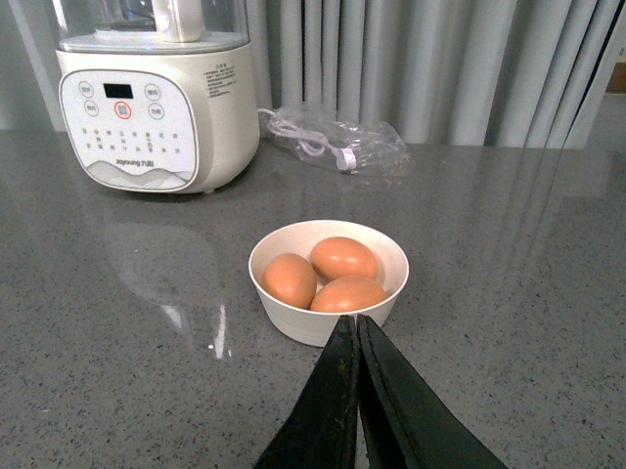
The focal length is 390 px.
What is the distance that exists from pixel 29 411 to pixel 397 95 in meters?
0.65

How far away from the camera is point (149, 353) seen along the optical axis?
0.906ft

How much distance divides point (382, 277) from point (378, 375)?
245 mm

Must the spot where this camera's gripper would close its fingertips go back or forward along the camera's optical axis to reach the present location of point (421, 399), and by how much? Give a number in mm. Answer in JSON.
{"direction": "back", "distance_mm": 32}

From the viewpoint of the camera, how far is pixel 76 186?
516 mm

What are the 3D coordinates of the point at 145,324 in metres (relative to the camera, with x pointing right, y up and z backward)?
(-0.131, -0.066, -0.300)

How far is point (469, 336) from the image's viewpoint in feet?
0.97

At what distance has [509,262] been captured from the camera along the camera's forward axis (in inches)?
14.93

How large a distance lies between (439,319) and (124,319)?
0.816 ft

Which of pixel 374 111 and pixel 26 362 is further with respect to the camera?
pixel 374 111

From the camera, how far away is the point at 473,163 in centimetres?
60.9

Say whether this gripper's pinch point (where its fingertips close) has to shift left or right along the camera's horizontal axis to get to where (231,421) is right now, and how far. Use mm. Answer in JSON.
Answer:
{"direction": "left", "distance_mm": 58}

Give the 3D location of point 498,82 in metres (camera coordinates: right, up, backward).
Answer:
(0.307, 0.262, -0.644)

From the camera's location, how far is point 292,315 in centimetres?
25.5

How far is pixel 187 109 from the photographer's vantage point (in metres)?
0.40

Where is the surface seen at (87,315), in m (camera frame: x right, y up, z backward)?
(-0.181, -0.061, -0.308)

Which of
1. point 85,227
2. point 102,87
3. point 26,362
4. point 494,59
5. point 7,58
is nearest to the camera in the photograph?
point 26,362

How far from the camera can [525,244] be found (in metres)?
0.41

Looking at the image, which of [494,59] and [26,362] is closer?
[26,362]

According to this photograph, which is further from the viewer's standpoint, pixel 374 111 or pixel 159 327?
pixel 374 111

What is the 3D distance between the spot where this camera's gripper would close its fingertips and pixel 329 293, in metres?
0.17

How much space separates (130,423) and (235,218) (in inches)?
10.03

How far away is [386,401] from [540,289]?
333mm

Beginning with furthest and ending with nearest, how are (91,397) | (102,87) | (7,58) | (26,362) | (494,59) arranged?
1. (7,58)
2. (494,59)
3. (102,87)
4. (26,362)
5. (91,397)

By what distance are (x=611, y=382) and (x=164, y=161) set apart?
0.44m

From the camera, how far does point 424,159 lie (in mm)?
620

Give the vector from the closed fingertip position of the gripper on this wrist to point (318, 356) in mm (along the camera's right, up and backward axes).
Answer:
(-5, -61, -177)
